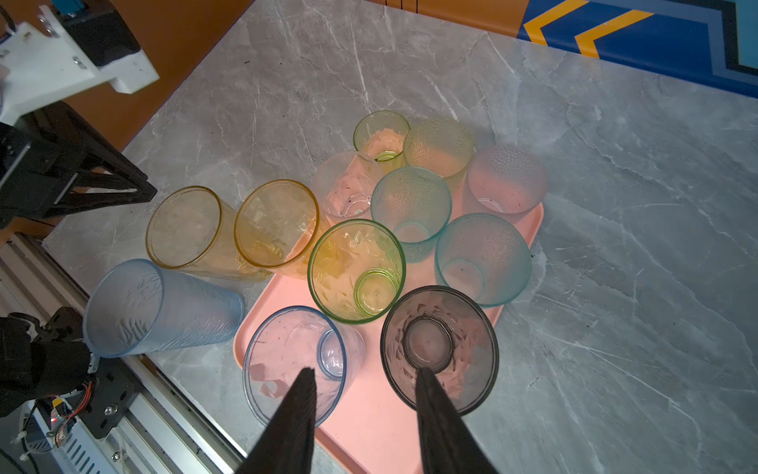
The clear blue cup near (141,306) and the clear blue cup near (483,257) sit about 0.36 m from each other.
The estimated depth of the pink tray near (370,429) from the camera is 0.30 m.
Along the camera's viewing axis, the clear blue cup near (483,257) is 0.23 m out.
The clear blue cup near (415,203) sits 0.26 m from the camera.
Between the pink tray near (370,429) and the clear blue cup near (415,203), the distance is 0.24 m.
